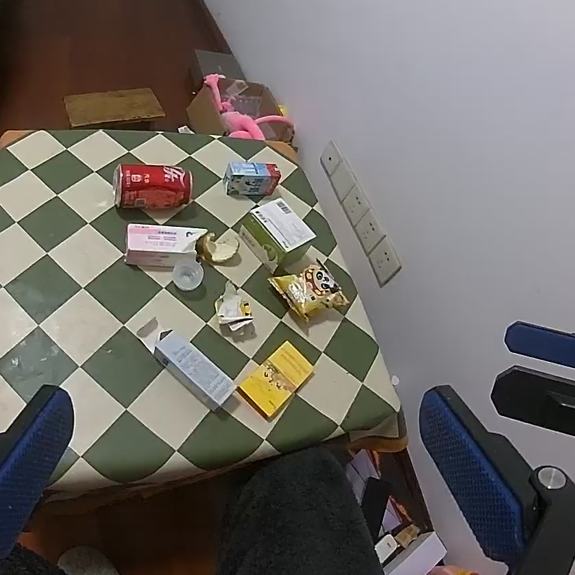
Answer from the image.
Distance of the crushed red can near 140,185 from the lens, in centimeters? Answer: Close to 57.2 centimeters.
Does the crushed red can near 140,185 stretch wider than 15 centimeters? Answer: no
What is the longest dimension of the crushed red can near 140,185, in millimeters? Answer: Approximately 114 millimeters.
